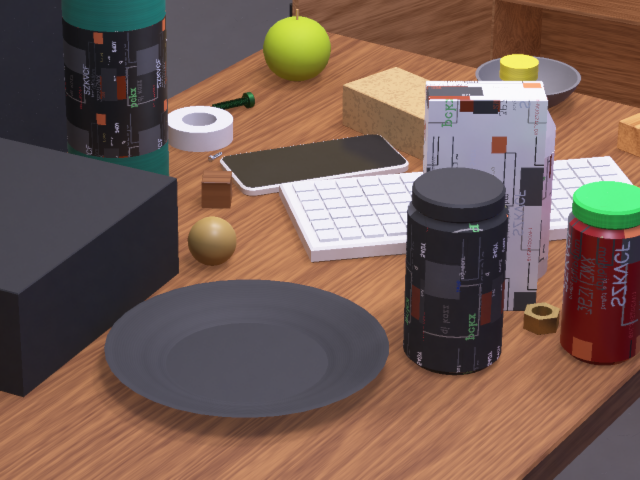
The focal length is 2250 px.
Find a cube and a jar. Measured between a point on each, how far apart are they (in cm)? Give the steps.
Cube: at (216, 189), depth ≈ 191.5 cm
Jar: at (602, 274), depth ≈ 164.5 cm
Gap across the image ≈ 30.3 cm
Depth gap = 191.5 − 164.5 = 27.0 cm
Total distance = √(gap across the image² + depth gap²) = √(30.3² + 27.0²) = 40.6 cm
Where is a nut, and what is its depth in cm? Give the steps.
Position in the image: (541, 318)
Edge pixels: (524, 316), (558, 320)
Apparent size = √((558 − 524)² + (320 − 316)²) = 34 px
Real size ≈ 2.7 cm
Depth = focal length × real size / apparent size = 2250 × 2.7 / 34 = 178.7 cm
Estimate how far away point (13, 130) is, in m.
2.453
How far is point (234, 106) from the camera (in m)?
2.110
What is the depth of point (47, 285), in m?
1.630
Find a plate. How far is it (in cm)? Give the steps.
Position in the image: (246, 348)
Edge pixels: (104, 348), (388, 348)
Apparent size = 388 − 104 = 284 px
Real size ≈ 21.1 cm
Depth = focal length × real size / apparent size = 2250 × 21.1 / 284 = 167.2 cm
